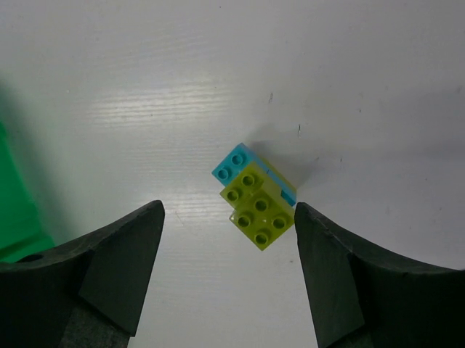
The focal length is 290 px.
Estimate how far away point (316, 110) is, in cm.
23.5
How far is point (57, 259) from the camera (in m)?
0.073
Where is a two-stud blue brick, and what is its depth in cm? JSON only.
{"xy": [241, 156], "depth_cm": 21.6}
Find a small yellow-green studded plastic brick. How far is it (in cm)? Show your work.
Location: (264, 217)
Endpoints: (245, 234), (282, 198)
Size in the image = sqrt((282 - 245)^2 + (234 - 198)^2) = 52 px
True size: about 3.4 cm
Distance = focal length * true size / size in the image = 290 * 3.4 / 52 = 19.0 cm
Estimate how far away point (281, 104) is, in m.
0.239
